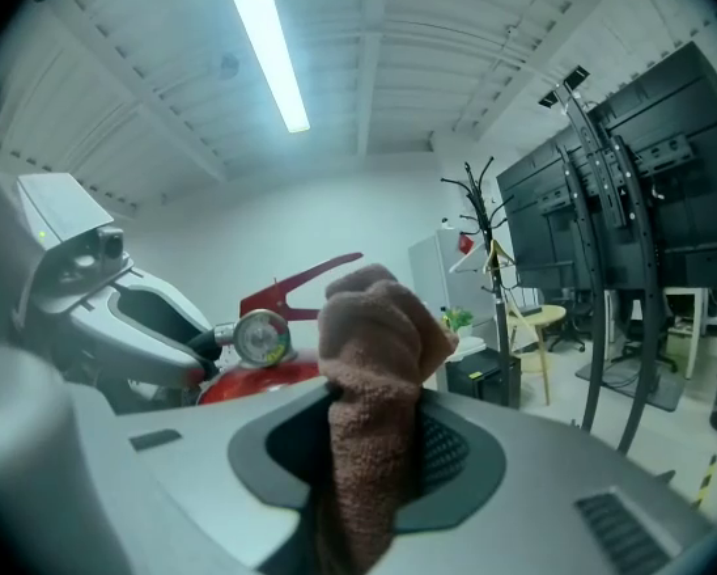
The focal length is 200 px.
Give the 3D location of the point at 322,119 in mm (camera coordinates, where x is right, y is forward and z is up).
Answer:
(-387, 1615, 1690)

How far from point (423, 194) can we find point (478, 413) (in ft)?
7.71

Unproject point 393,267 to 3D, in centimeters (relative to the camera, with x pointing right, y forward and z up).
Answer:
(35.8, 201.0, 20.3)

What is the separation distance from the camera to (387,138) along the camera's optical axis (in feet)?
6.58

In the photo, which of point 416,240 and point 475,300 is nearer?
point 475,300

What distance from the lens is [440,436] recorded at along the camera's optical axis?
63 millimetres

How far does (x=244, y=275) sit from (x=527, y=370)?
2803mm

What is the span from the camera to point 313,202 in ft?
6.59

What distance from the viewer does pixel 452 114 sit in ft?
5.36

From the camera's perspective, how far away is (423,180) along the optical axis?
2027 mm

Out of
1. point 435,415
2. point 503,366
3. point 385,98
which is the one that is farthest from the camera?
point 385,98

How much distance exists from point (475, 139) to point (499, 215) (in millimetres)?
1073

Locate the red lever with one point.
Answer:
[291, 280]

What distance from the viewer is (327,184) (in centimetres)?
201.7

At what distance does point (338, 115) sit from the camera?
5.224ft

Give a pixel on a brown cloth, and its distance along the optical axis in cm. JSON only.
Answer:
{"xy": [374, 341], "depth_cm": 7.8}

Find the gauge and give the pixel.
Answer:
(263, 338)

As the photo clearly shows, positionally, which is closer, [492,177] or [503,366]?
[503,366]

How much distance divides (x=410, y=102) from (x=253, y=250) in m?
2.26

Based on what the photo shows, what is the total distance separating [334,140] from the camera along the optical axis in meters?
1.95
